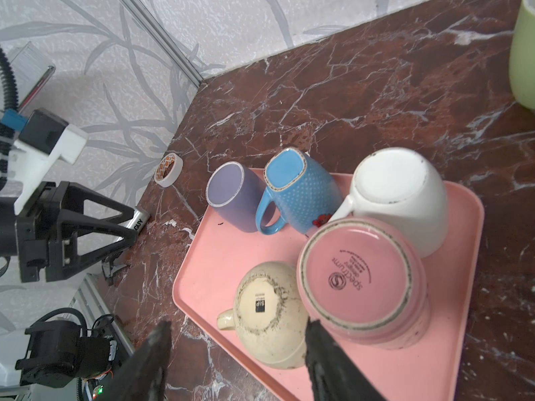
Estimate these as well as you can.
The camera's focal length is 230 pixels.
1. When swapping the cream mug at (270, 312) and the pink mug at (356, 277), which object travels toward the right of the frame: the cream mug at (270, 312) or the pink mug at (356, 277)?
the cream mug
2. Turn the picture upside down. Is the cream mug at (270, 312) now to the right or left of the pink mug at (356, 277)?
right
